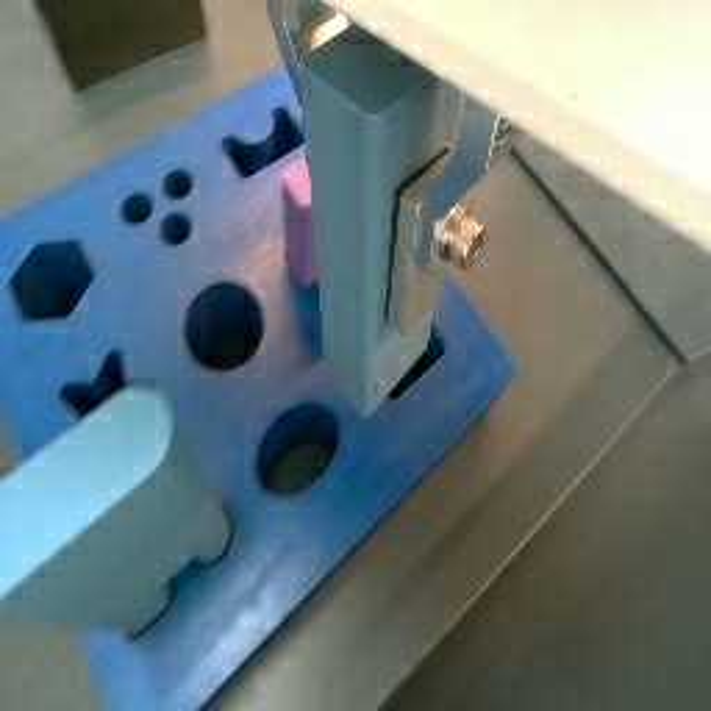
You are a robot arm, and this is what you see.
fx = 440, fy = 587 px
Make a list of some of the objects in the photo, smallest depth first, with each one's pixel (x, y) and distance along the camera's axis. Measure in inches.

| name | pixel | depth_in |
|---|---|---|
| light blue block | [370, 112] | 3.9 |
| light blue block | [95, 526] | 4.1 |
| pink block | [301, 251] | 9.0 |
| blue shape sorting board | [101, 273] | 9.5 |
| dark brown box | [95, 40] | 13.4 |

